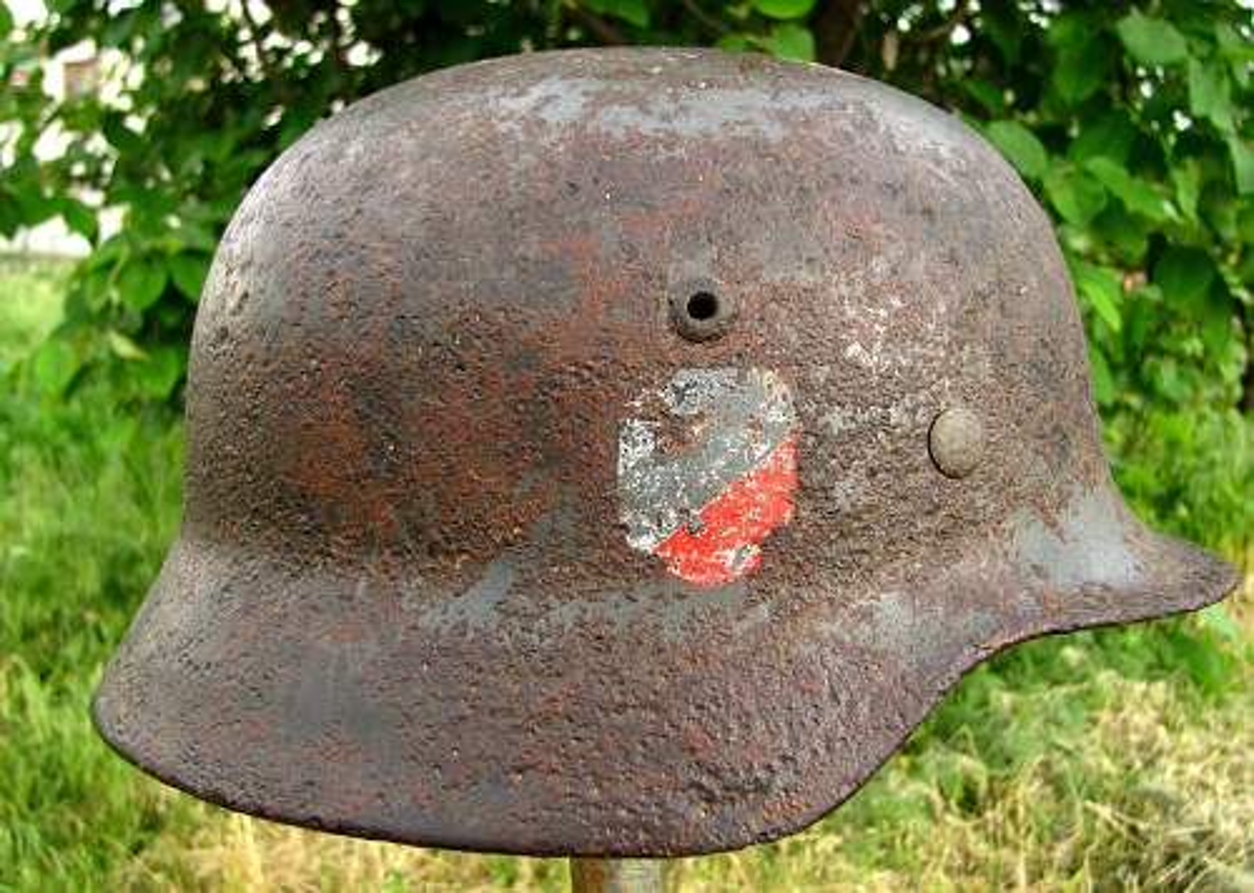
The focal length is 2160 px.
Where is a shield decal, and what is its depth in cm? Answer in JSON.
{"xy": [708, 470], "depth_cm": 49.1}
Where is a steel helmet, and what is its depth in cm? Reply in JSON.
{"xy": [618, 462], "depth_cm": 48.8}
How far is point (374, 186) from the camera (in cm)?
51.2
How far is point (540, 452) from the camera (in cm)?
49.0
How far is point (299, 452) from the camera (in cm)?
51.2
